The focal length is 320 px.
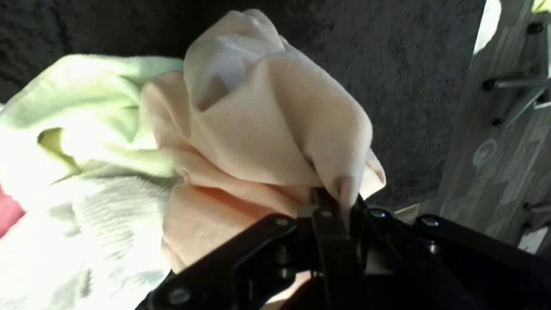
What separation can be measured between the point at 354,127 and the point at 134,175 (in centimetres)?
25.7

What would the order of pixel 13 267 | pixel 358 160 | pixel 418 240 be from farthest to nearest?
1. pixel 13 267
2. pixel 358 160
3. pixel 418 240

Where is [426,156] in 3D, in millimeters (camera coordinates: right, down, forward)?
(285, -1, 601)

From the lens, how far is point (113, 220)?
307 millimetres

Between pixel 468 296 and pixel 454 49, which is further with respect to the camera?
pixel 454 49

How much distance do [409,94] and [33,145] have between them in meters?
0.49

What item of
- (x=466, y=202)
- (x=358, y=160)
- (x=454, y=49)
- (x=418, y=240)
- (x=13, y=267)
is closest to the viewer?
(x=418, y=240)

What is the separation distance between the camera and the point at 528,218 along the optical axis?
3242 mm

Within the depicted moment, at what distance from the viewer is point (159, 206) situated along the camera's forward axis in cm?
32.1

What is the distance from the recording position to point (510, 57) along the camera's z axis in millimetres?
1914

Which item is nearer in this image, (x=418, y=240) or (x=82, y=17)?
(x=418, y=240)

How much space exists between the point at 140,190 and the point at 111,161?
39mm

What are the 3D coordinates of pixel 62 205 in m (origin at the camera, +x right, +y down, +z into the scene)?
(-0.205, 0.046, 0.302)

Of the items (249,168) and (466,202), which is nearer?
(249,168)

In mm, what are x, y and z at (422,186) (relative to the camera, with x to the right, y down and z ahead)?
(297, 60, 646)

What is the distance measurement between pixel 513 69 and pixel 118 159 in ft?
7.88

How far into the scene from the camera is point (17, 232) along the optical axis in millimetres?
298

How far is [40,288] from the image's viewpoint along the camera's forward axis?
327mm

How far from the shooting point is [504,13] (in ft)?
5.67

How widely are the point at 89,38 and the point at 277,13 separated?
197mm

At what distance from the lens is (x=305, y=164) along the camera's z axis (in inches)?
6.14

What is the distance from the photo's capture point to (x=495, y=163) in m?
2.46

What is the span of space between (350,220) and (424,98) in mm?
446
